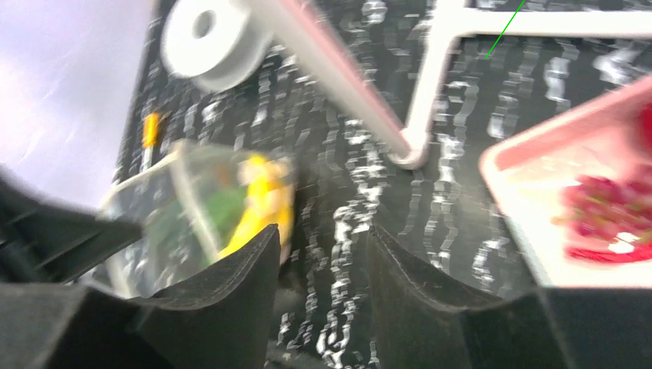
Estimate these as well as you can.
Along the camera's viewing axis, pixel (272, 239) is 5.0 in out.
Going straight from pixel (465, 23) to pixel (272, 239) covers 16.4 in.
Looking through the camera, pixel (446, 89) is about 17.3 in away.
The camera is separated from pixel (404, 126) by 18.0 in.
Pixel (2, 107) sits 23.5 in from the camera.
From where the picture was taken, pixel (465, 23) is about 16.4 in away.
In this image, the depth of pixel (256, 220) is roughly 15.5 in.
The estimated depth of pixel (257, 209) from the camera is 15.6 in.
